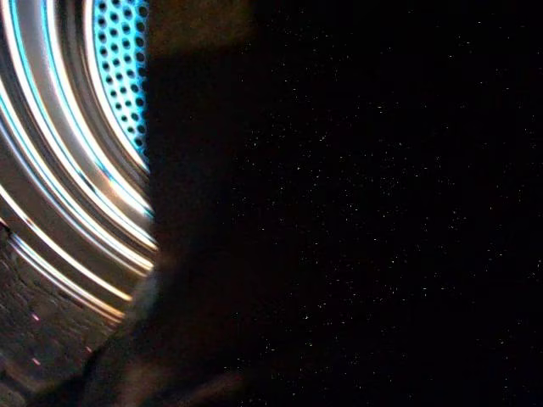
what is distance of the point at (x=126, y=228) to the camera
0.383 m
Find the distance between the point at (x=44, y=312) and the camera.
0.356 m
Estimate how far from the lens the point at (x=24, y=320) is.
0.349 m
